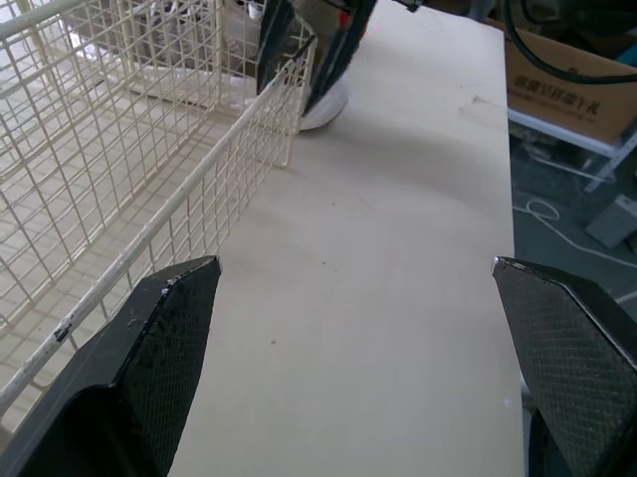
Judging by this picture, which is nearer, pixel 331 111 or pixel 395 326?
pixel 395 326

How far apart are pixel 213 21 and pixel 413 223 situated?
202 millimetres

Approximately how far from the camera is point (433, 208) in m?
0.325

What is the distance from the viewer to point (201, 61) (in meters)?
0.283

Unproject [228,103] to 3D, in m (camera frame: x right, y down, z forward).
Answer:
(-0.079, -0.117, 0.341)

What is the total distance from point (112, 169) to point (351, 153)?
7.61 inches

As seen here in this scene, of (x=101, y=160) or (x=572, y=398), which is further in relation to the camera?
(x=101, y=160)

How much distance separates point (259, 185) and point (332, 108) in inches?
4.97

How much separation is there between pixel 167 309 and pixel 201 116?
301 millimetres

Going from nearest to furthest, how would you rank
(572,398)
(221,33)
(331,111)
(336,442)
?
1. (572,398)
2. (336,442)
3. (221,33)
4. (331,111)

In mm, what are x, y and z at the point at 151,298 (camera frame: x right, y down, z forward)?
(-30, 11, 70)

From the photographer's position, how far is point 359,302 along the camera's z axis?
0.819ft

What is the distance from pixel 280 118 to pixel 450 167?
0.572ft

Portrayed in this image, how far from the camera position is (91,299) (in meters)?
0.111

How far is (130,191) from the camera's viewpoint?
0.275 metres

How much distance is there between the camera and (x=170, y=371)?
0.228 ft

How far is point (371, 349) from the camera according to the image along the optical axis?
23.0 centimetres

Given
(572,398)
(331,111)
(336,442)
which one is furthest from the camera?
(331,111)

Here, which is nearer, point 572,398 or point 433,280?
point 572,398

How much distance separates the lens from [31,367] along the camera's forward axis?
0.100m

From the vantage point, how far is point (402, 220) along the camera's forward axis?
1.012 ft

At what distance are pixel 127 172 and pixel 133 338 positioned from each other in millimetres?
257

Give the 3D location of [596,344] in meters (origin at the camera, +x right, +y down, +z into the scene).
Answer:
(0.045, 0.017, 0.063)
